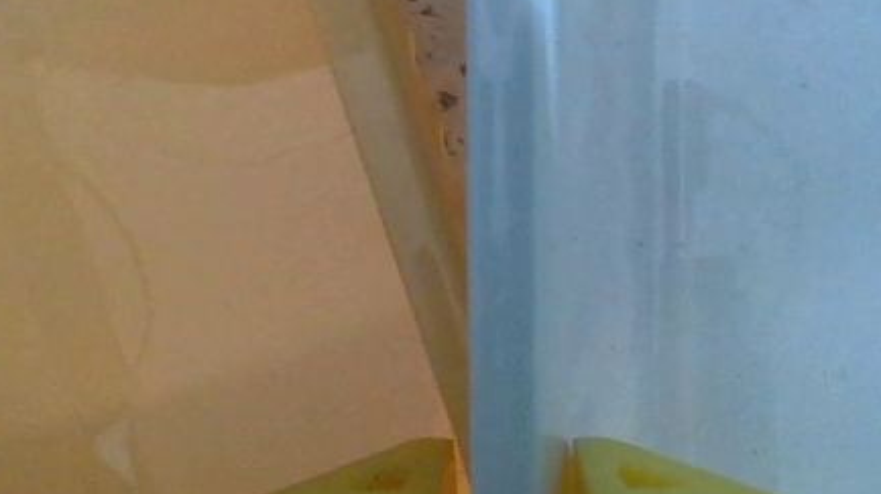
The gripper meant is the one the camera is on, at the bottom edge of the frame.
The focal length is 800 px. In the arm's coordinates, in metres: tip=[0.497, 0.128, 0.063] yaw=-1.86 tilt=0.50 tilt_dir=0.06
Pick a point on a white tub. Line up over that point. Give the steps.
White tub: pixel (507, 94)
Going straight down, the gripper lands at: (511, 478)
Offset right in the image ≈ 0.003 m
Offset up in the image ≈ 0.043 m
Image right, in the arm's axes = (cos(yaw), sin(yaw)) = (cos(-1.86), sin(-1.86)) = (-0.285, -0.958)
Image up, in the arm's axes = (-sin(yaw), cos(yaw)) = (0.958, -0.285)
Move = offset right × image right + offset up × image up = 0.003 × (-0.285, -0.958) + 0.043 × (0.958, -0.285) = (0.040, -0.015) m
Target = tip + move = (0.497, 0.128) + (0.040, -0.015) = (0.537, 0.113) m
Length of the move = √(0.040² + (-0.015)²) = 0.043 m
Lined up already (within 0.02 m)? 0.043 ≥ 0.02, so no
